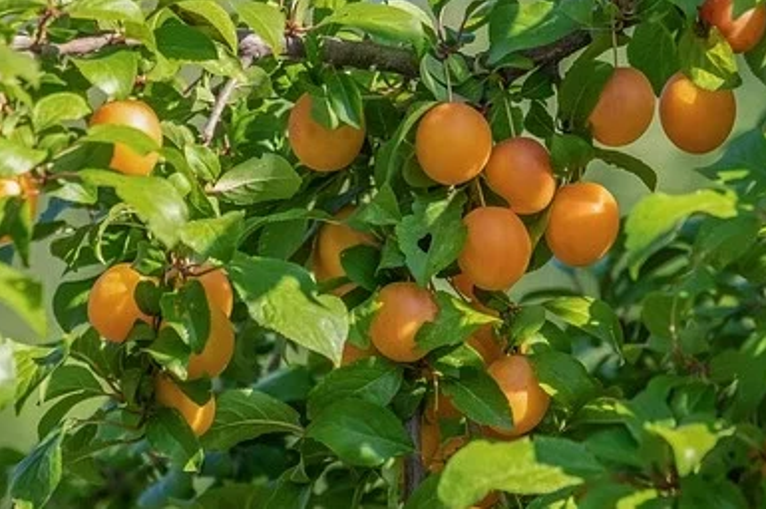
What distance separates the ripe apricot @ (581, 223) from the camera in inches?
I'd estimate 45.1 inches.
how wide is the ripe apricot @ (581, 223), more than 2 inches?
No.
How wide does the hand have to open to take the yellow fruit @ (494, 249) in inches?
About 1.1 inches across.
